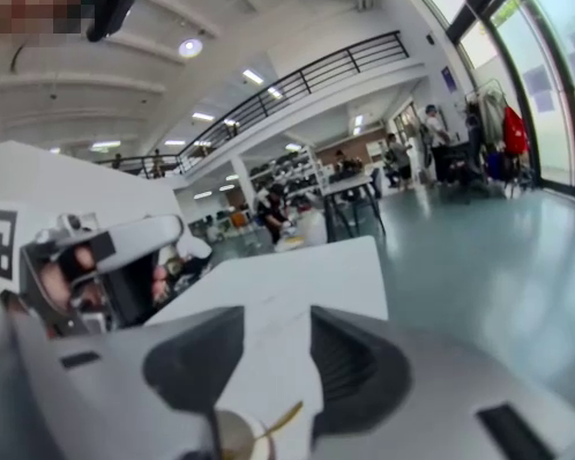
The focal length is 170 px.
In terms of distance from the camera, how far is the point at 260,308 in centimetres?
41.2

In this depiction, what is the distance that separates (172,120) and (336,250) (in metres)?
7.319

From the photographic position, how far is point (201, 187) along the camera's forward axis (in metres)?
7.043

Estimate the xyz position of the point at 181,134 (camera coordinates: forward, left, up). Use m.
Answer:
(6.568, 4.865, 4.441)

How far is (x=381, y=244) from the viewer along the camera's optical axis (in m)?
1.945

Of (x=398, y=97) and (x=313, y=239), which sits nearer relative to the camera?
(x=313, y=239)

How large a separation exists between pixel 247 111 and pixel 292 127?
6.812 feet

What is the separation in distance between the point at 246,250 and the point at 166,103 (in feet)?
20.115

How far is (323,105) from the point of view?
10.854 feet

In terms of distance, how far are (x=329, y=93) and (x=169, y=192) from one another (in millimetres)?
4312

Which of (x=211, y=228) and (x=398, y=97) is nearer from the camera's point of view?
(x=398, y=97)

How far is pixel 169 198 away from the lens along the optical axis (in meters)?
3.496

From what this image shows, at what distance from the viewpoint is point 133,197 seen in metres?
2.663

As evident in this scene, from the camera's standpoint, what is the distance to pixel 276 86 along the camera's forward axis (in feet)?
13.197

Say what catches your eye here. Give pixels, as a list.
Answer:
- cup [241, 451]

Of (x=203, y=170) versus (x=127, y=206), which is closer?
(x=127, y=206)

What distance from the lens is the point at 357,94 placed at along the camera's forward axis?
2996mm

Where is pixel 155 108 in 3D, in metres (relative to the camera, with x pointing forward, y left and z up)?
(4.713, 5.028, 4.706)
